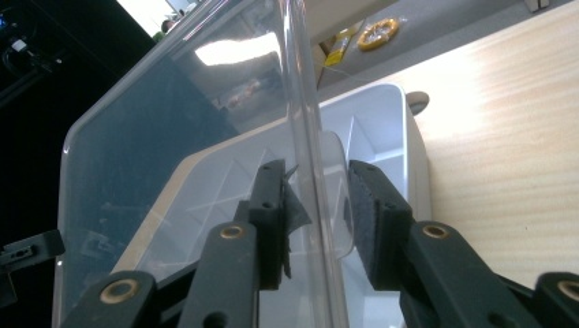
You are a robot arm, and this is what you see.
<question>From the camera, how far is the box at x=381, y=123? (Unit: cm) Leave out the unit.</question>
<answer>30</answer>
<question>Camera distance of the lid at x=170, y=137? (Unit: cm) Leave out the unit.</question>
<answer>22</answer>
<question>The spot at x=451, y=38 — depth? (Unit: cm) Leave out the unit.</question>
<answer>131</answer>
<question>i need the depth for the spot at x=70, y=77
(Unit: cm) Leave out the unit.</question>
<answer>139</answer>
